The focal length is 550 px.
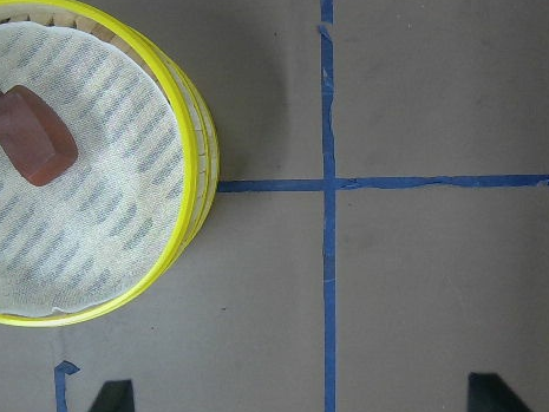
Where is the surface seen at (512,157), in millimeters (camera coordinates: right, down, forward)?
(200, -41, 462)

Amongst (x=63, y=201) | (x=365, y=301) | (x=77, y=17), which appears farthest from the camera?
(x=365, y=301)

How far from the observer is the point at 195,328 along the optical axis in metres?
0.491

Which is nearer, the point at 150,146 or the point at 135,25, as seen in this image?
the point at 150,146

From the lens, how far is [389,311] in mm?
484

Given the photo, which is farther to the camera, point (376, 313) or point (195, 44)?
point (376, 313)

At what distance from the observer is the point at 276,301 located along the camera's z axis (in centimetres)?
48.5

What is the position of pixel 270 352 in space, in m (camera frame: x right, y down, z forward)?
(-0.003, 0.131, 0.492)

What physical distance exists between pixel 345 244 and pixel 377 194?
0.052 meters

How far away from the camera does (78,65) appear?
0.371 m

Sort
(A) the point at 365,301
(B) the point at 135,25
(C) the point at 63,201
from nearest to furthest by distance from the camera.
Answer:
(C) the point at 63,201 → (B) the point at 135,25 → (A) the point at 365,301

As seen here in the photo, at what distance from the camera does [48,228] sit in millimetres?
391

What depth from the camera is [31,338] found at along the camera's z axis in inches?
19.53

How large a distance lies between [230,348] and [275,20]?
0.946ft

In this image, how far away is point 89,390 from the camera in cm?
50.2

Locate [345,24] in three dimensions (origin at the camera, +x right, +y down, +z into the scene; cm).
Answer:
(5.9, -15.1, 44.9)

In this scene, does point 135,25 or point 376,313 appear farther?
point 376,313

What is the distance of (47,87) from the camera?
0.376 m

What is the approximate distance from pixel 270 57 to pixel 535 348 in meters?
0.341

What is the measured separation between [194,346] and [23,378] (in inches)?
6.42

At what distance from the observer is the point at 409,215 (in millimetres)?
471

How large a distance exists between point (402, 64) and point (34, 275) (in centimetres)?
33.2

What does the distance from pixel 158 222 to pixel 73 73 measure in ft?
0.391
